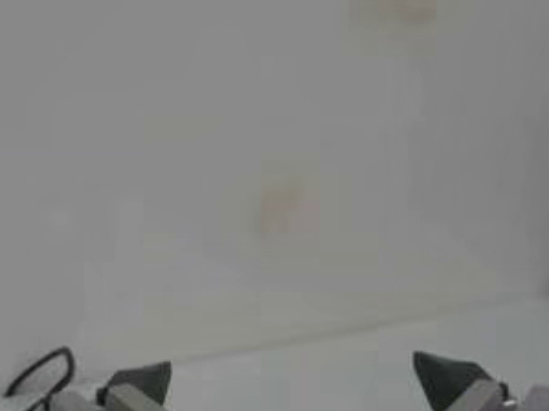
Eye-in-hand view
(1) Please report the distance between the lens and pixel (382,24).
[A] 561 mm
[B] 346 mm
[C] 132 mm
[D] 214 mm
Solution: [A] 561 mm
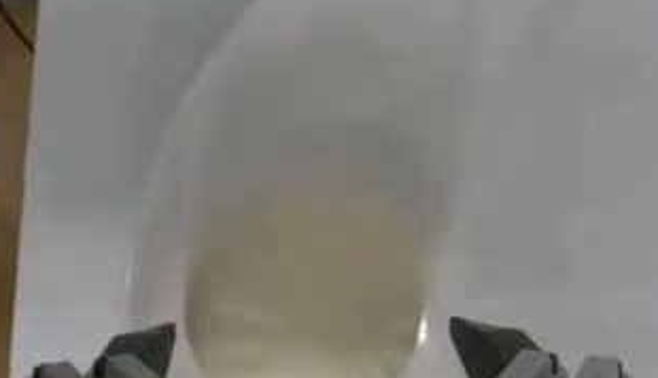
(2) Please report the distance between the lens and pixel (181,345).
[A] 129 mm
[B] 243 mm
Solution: [B] 243 mm
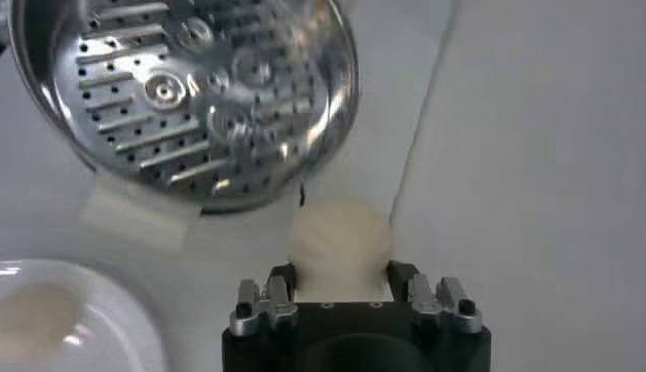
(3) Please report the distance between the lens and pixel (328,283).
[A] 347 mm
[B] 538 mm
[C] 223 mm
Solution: [C] 223 mm
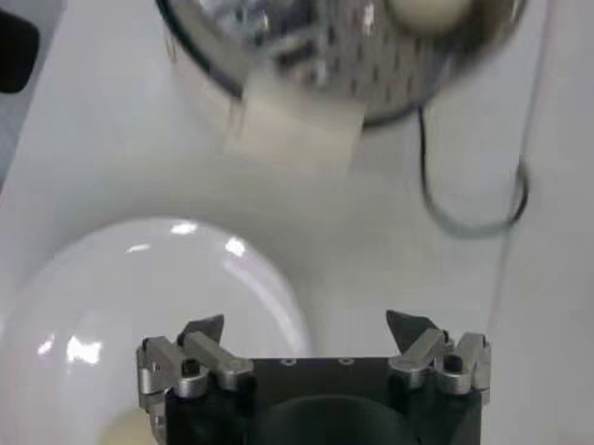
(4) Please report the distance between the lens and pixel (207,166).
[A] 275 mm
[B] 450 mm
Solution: [B] 450 mm
